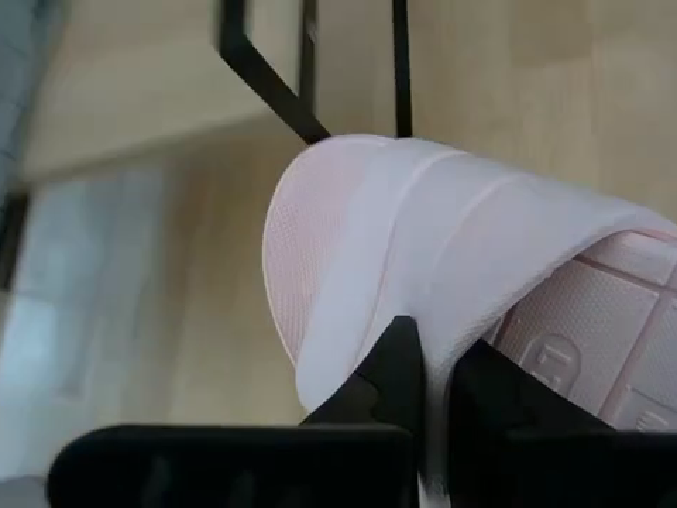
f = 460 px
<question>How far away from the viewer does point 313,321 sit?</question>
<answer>13.3 cm.</answer>
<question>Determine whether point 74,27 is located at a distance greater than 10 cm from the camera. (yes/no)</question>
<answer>Yes.</answer>
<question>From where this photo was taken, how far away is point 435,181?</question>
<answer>11.5 cm.</answer>
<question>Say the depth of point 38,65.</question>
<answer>22.0 cm.</answer>
